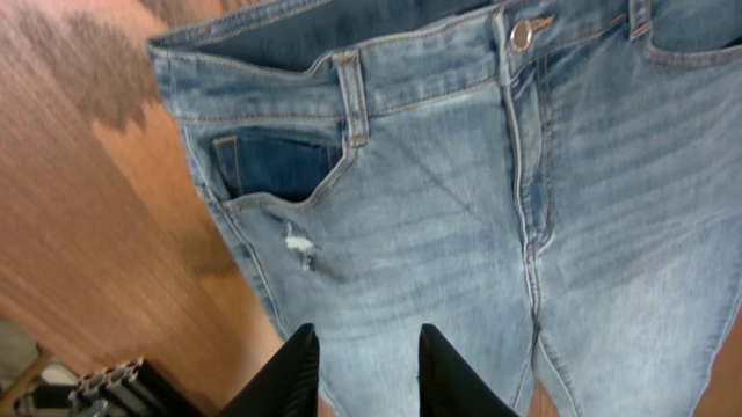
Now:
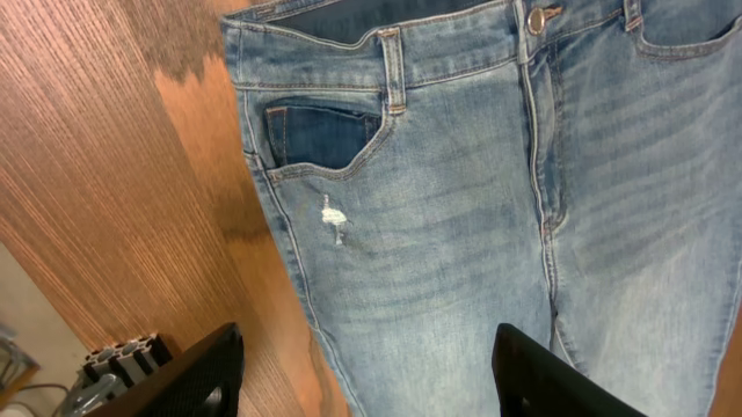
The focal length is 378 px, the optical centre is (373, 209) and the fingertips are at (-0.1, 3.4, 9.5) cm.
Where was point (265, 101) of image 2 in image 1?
[209, 135]
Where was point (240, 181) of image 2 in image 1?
[203, 222]
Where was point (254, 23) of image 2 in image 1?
[185, 52]
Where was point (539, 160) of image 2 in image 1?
[524, 183]
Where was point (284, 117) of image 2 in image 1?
[234, 147]
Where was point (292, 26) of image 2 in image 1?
[232, 51]
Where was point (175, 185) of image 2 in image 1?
[136, 231]
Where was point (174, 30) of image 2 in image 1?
[103, 78]
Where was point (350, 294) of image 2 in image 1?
[322, 315]
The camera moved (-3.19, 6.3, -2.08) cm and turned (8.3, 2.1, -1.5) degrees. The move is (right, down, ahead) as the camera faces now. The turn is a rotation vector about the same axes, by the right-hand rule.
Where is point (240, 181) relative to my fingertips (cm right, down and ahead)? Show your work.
Same point in image 1: (203, 222)
Lens distortion: small
Without the rotation = (203, 222) rotated by (-8.3, -2.1, 1.5) degrees = (182, 273)
Parallax in y = 273 − 181 = 92 px
Pixels from centre = 273 − 209 = 64 px
Depth = (focal length × move down − pixels from centre × move ahead) ÷ parallax = (378 × 6.3 − 64 × (-2.08)) ÷ 92 = (2381.4 − (-133.12)) ÷ 92 = 2514.52 ÷ 92 = 27.3 cm
Right of the camera = (x − centre x) × depth ÷ focal length = (240 − 373) × 27.3 ÷ 378 = -9.6 cm
Down from the camera = (y − centre y) × depth ÷ focal length = (181 − 209) × 27.3 ÷ 378 = -2.0 cm
From the fingertips = (right, down, depth) − fingertips = (-9.6, -2.0, 27.3) − (-0.1, 3.4, 9.5) = (-9.5, -5.4, 17.8) cm
Is that point where the fingertips would close? no
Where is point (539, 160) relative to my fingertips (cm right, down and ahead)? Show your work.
Same point in image 1: (524, 183)
Lens distortion: small
Without the rotation = (524, 183) rotated by (-8.3, -2.1, 1.5) degrees = (508, 242)
Parallax in y = 242 − 160 = 82 px
Pixels from centre = 242 − 209 = 33 px
Depth = (focal length × move down − pixels from centre × move ahead) ÷ parallax = (378 × 6.3 − 33 × (-2.08)) ÷ 82 = (2381.4 − (-68.64)) ÷ 82 = 2450.04 ÷ 82 = 29.9 cm
Right of the camera ≈ 13.3 cm
Down from the camera ≈ -3.9 cm
From the fingertips = (right, down, depth) − fingertips = (13.3, -3.9, 29.9) − (-0.1, 3.4, 9.5) = (13.4, -7.3, 20.4) cm
Is that point where the fingertips would close? no
